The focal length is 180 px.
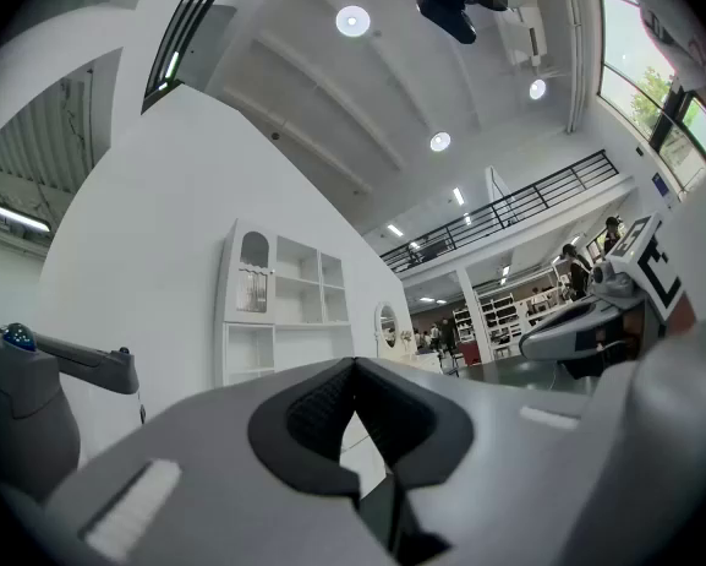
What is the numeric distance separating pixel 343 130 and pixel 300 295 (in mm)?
4881

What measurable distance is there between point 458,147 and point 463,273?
3817mm

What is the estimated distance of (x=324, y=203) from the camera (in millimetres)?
2340

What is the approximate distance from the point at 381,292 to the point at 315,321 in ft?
4.859

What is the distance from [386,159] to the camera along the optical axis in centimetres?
479.5

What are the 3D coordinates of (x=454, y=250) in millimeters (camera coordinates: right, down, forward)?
(2807, -873, 4645)

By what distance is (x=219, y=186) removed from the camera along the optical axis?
1212mm

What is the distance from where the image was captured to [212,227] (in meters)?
1.114

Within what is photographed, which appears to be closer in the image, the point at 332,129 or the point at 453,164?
the point at 332,129

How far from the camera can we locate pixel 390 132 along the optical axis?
4110 mm

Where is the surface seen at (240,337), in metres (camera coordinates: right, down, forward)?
(-0.726, 0.360, 1.081)

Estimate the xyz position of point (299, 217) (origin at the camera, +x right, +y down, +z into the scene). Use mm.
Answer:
(-582, -698, 1867)

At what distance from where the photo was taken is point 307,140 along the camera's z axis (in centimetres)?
413.0

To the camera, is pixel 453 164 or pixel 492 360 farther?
pixel 453 164

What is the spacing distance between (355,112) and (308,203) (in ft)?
12.444

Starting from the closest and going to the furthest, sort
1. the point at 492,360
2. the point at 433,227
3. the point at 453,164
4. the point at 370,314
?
the point at 370,314 < the point at 492,360 < the point at 453,164 < the point at 433,227

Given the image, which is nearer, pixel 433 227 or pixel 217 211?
pixel 217 211

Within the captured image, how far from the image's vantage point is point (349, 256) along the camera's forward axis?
2.368m

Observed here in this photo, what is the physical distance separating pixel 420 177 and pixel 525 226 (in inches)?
133.82

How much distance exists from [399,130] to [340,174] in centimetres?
221.4

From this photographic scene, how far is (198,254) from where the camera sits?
3.299 ft

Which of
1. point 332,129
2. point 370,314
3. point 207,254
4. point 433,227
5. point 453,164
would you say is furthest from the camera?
point 433,227

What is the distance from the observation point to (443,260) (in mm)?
4794
